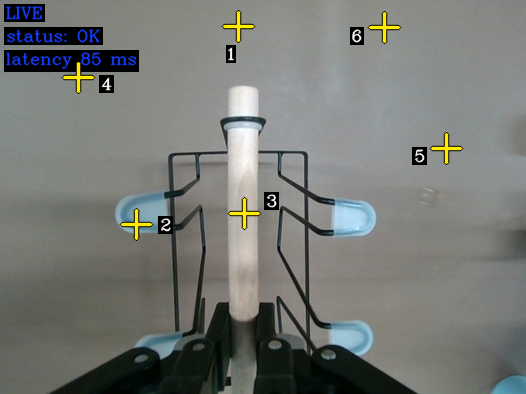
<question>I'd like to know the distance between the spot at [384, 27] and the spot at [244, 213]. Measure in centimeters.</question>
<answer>My estimate is 36.5 centimeters.</answer>
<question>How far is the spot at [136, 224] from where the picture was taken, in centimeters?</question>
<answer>It's about 15.1 centimeters away.</answer>
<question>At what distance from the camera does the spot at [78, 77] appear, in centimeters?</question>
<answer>Depth: 34.8 centimeters.</answer>
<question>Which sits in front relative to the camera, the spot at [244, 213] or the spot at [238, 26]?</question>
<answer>Going with the spot at [244, 213].</answer>
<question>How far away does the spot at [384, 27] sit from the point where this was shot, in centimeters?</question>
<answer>I'd estimate 38.6 centimeters.</answer>
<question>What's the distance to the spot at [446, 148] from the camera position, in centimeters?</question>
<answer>About 42.1 centimeters.</answer>
